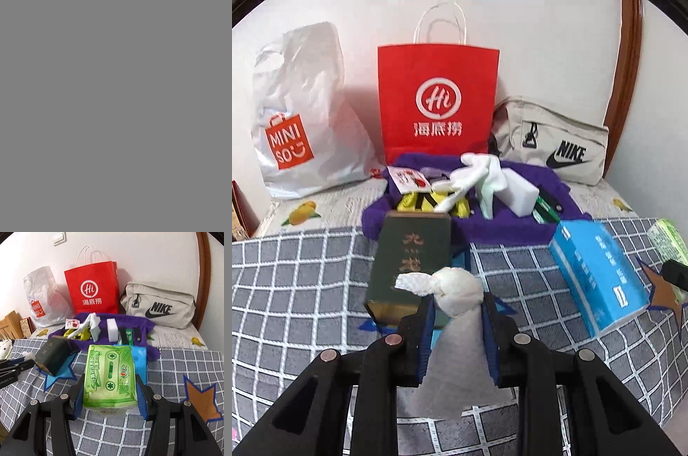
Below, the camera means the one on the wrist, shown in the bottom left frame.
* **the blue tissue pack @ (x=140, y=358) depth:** 9.2 inches
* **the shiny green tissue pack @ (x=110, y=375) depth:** 4.0 inches
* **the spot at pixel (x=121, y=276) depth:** 18.9 inches
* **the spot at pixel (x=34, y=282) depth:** 13.1 inches
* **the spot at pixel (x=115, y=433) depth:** 6.3 inches
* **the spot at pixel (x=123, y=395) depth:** 3.6 inches
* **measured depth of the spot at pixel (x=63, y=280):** 20.3 inches
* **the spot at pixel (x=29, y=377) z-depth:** 10.6 inches
